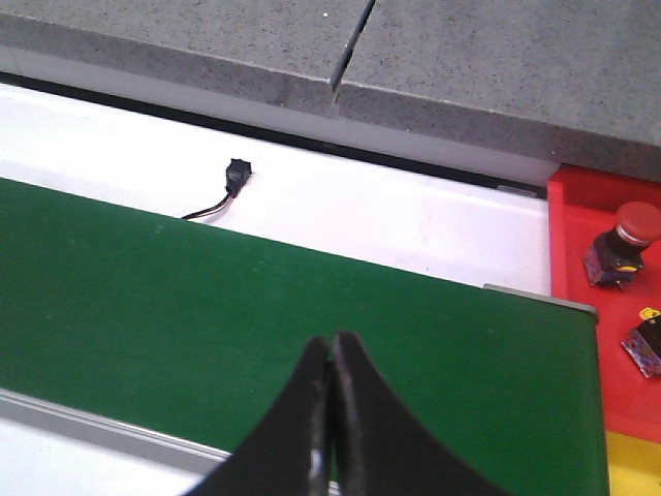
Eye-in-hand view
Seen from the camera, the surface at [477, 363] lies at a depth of 32 centimeters.
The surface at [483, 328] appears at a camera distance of 34 centimeters.
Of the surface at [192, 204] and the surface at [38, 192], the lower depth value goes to the surface at [38, 192].
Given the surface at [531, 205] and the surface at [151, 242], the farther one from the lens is the surface at [531, 205].
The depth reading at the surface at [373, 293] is 35 centimeters.
